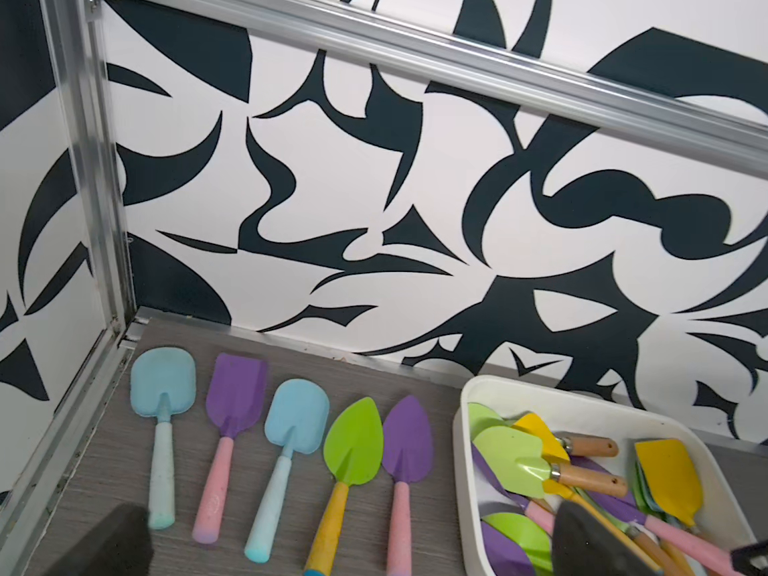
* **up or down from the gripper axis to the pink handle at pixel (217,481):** down
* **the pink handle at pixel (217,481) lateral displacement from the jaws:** 12.9 centimeters left
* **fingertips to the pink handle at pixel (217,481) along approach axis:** 27.0 centimeters
